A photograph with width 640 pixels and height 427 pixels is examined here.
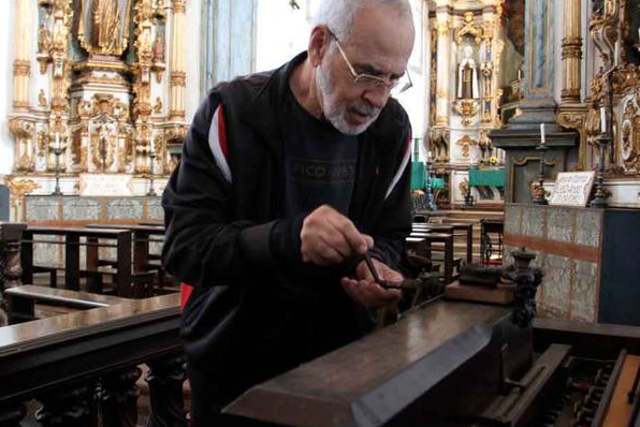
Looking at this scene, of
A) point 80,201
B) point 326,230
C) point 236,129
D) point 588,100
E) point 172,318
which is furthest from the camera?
point 80,201

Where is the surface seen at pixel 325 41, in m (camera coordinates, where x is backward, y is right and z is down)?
(-1.43, 0.01, -0.37)

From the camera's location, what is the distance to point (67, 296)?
2431 millimetres

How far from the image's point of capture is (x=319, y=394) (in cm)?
78

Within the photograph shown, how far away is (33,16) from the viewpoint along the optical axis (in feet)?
31.7

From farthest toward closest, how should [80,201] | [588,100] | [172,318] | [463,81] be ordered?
[463,81], [80,201], [588,100], [172,318]

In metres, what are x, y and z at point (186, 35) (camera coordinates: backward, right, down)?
(-10.80, -2.15, -2.87)

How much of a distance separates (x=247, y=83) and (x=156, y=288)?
4.99 metres

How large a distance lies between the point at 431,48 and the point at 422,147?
2.72m

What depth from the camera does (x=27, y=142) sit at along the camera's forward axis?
9.55 m

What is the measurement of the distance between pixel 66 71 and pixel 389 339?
395 inches

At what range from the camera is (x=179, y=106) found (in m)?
10.6

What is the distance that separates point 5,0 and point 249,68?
3684 mm

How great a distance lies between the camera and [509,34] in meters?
18.5

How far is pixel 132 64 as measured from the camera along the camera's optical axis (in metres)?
10.7

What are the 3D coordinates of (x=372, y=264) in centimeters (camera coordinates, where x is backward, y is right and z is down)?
(-132, 10, 10)

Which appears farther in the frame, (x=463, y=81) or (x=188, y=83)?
(x=463, y=81)

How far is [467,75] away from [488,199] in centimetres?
344

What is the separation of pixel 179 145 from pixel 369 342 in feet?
31.8

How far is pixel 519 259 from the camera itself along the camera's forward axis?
144cm

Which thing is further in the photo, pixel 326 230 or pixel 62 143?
pixel 62 143

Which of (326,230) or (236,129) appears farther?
(236,129)

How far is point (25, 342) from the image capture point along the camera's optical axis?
5.19ft
